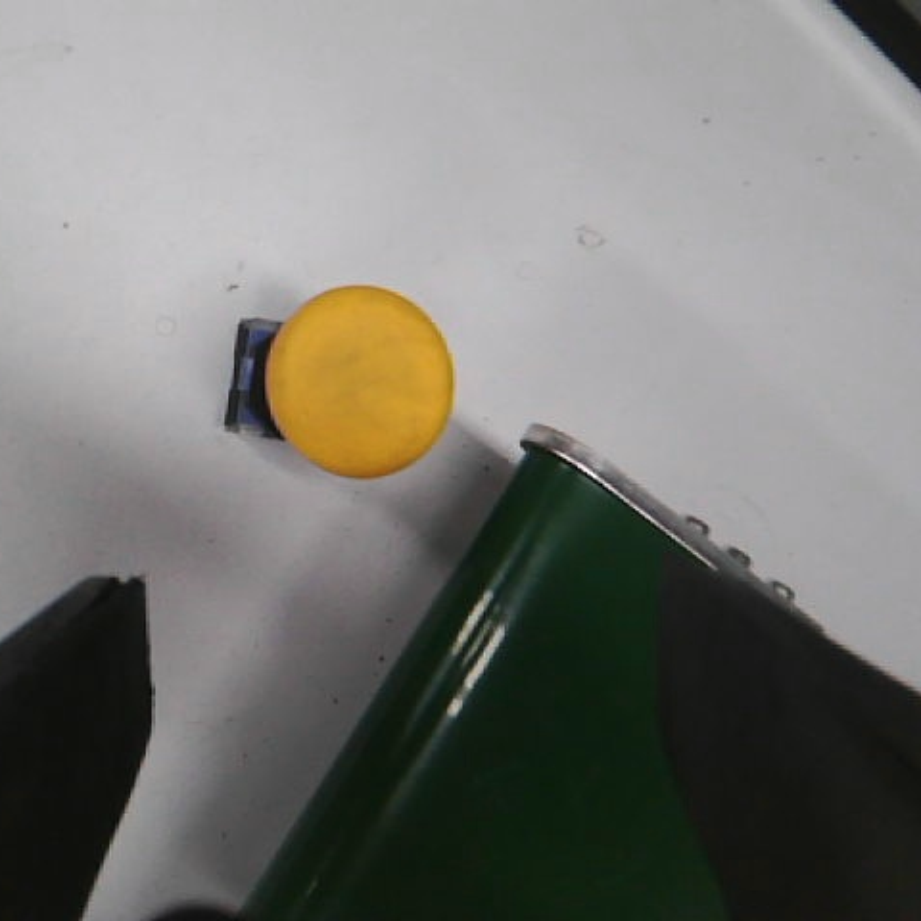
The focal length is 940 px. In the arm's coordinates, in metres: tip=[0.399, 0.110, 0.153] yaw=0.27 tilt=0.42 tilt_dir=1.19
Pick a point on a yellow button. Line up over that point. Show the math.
Yellow button: pixel (359, 363)
Where the gripper would land: (249, 526)
Gap right in the picture ≈ 0.011 m
Gap up in the picture ≈ 0.043 m
Picture right, in the arm's axes = (cos(yaw), sin(yaw)) = (cos(0.27), sin(0.27)) = (0.964, 0.267)
Picture up, in the arm's axes = (-sin(yaw), cos(yaw)) = (-0.267, 0.964)
Move = gap right × picture right + gap up × picture up = 0.011 × (0.964, 0.267) + 0.043 × (-0.267, 0.964) = (-0.001, 0.044) m
Goal = tip + move = (0.399, 0.110) + (-0.001, 0.044) = (0.398, 0.154) m
Distance to move = √((-0.001)² + 0.044²) = 0.044 m
Lined up to begin with (within 0.02 m)? 0.044 ≥ 0.02, so no
